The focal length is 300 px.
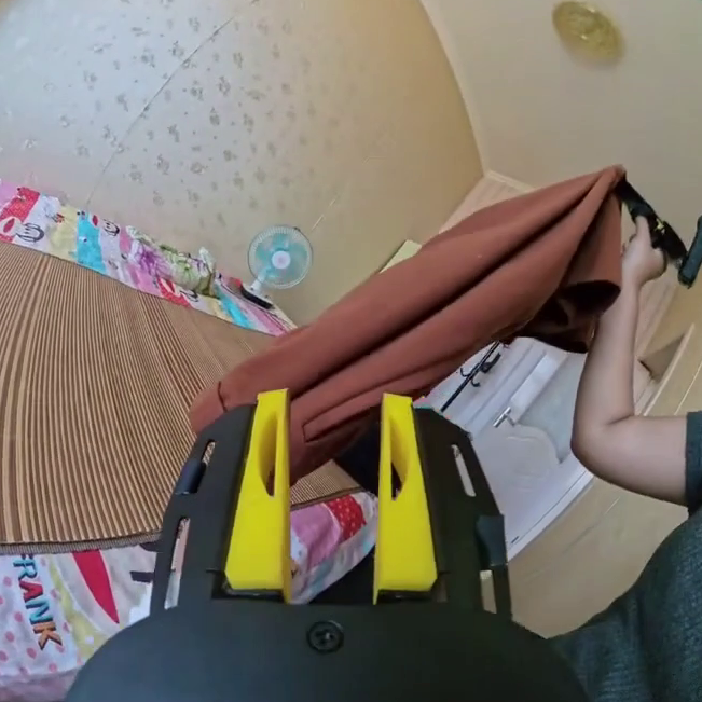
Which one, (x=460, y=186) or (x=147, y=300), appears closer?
(x=147, y=300)

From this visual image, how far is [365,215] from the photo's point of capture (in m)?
2.081

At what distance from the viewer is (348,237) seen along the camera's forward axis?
2.106 m

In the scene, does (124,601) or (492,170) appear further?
(492,170)

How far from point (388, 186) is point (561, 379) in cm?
181.6

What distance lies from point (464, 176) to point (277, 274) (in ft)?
6.576

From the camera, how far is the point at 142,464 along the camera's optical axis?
0.321 m

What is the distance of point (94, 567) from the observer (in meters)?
0.165

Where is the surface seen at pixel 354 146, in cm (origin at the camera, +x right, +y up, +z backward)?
(2.9, 127.9, -168.3)

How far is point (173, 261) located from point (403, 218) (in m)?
1.815

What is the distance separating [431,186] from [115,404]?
8.481 feet

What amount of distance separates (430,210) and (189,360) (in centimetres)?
241.8

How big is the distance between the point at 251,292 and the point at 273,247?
0.861 ft

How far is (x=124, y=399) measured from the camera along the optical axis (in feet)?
1.298

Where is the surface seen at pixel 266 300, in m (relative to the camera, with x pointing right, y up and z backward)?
(-0.450, 0.280, -1.604)

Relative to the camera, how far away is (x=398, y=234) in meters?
2.381

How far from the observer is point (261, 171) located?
4.788ft

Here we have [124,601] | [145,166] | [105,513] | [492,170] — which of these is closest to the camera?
[124,601]

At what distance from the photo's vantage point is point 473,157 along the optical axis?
2.339m

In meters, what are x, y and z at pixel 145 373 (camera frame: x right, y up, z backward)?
(-0.386, -0.030, -0.492)

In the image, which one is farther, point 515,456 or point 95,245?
point 515,456

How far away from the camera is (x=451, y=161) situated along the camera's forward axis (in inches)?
87.58

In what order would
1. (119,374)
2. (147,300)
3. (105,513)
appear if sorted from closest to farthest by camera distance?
1. (105,513)
2. (119,374)
3. (147,300)
